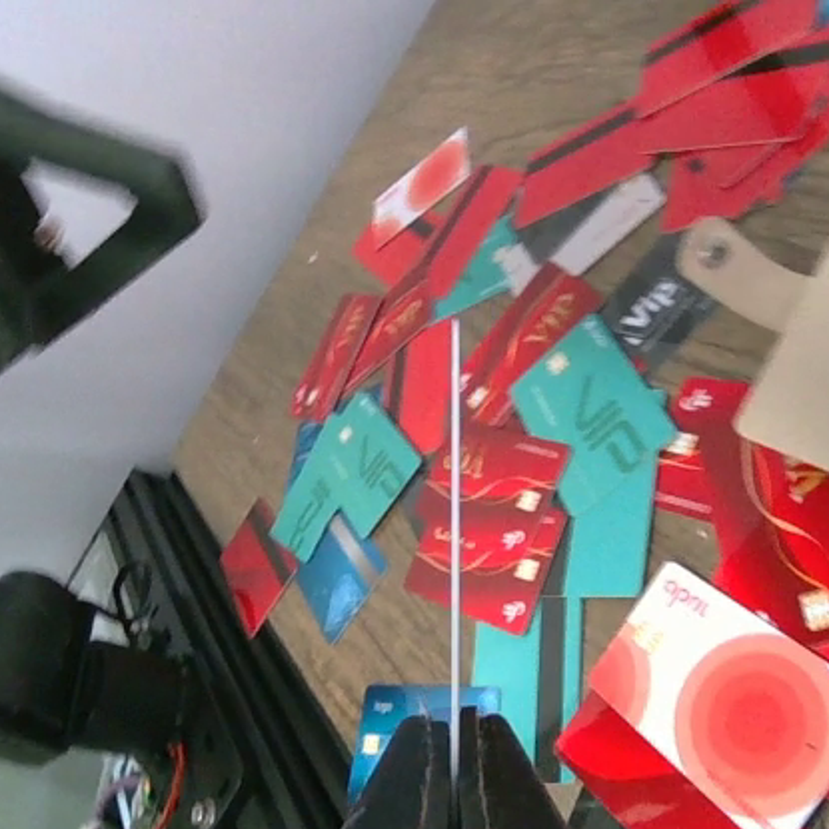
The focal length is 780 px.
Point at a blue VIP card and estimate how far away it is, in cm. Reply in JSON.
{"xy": [584, 398], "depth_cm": 33.7}
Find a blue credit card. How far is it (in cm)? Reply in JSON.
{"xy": [338, 578], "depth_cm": 42.2}
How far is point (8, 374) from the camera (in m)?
0.638
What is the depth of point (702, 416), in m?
0.293
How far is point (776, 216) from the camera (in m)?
0.304
